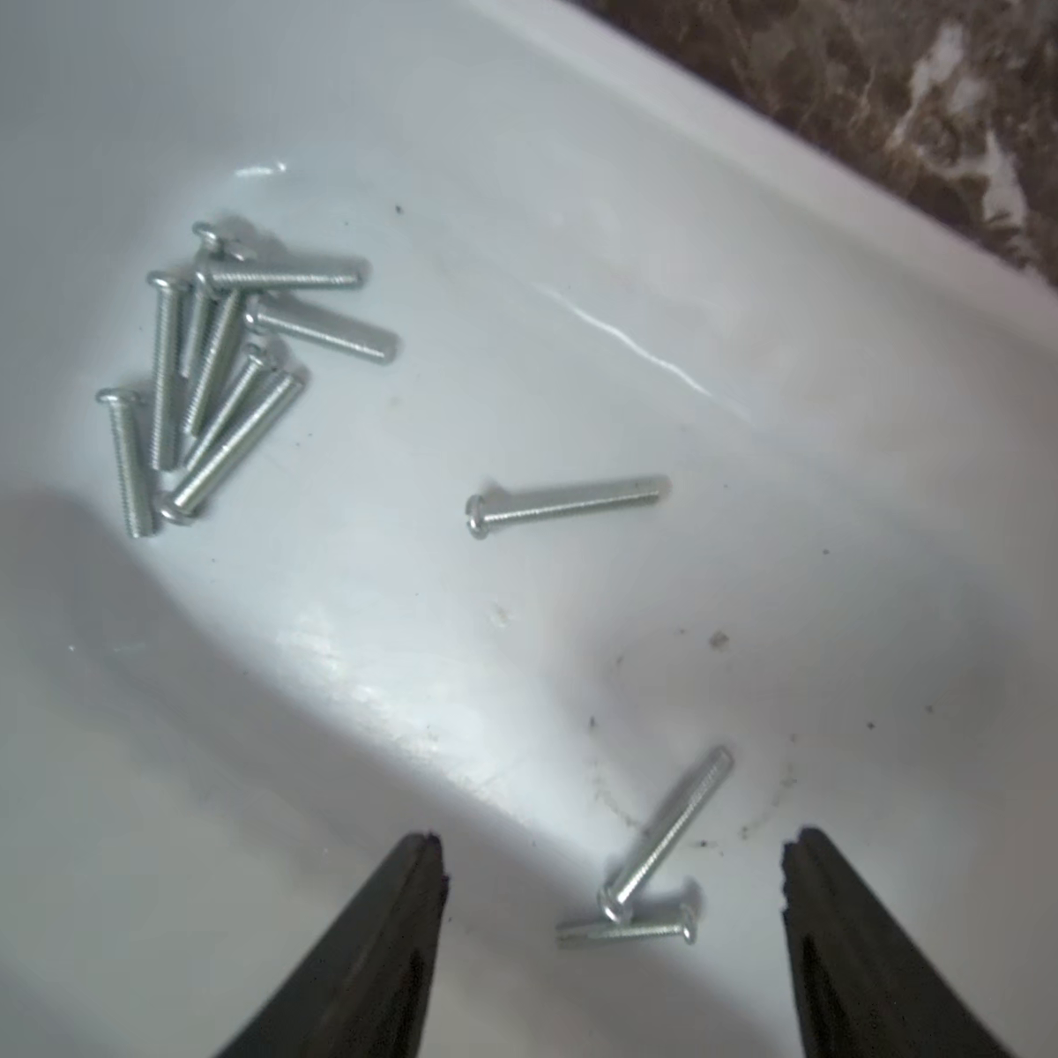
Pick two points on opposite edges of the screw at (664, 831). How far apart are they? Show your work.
Physical size ≈ 4.6 cm
Edges: (607, 916), (721, 747)
Apparent size = √((721 - 607)² + (916 - 747)²) = 204 px
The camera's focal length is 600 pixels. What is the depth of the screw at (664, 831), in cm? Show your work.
Distance = focal length · physical size / apparent size = 600 · 4.6 / 204 = 13.5 cm
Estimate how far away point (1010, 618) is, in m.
0.133
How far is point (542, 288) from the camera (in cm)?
13.8
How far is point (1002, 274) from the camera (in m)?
0.132
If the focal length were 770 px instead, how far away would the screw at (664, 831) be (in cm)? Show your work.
Distance = focal length · physical size / apparent size = 770 · 4.6 / 204 = 17.4 cm
